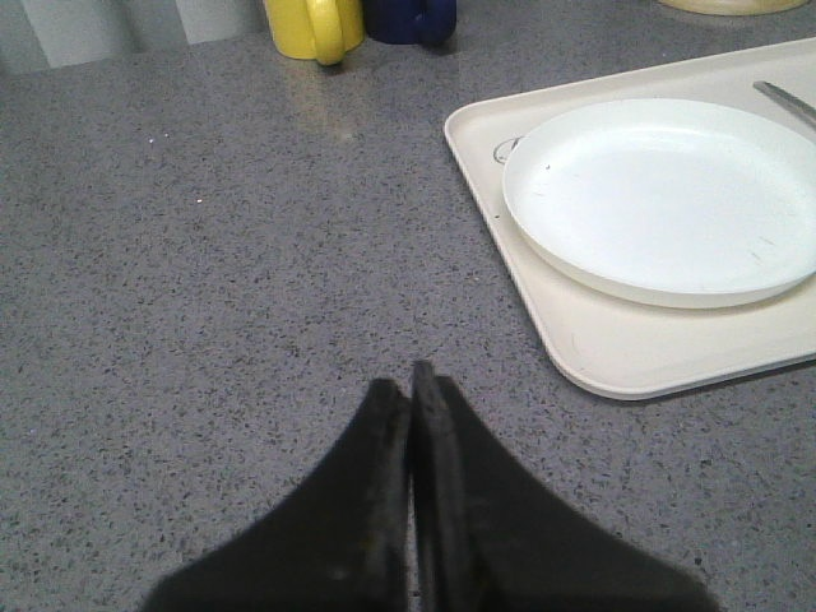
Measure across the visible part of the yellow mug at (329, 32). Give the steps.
True span ≈ 8.4 cm
Edge pixels: (272, 32), (364, 32)
Span in pixels = 364 − 272 = 92 px
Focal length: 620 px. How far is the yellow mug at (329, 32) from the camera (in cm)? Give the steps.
Distance from the camera = focal length × true span / span in pixels = 620 × 8.4 / 92 = 56.6 cm
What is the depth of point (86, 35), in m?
0.61
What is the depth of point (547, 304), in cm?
32.1
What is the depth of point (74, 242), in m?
0.40
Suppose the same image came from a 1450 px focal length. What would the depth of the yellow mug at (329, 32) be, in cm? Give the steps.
Distance from the camera = focal length × true span / span in pixels = 1450 × 8.4 / 92 = 132.4 cm
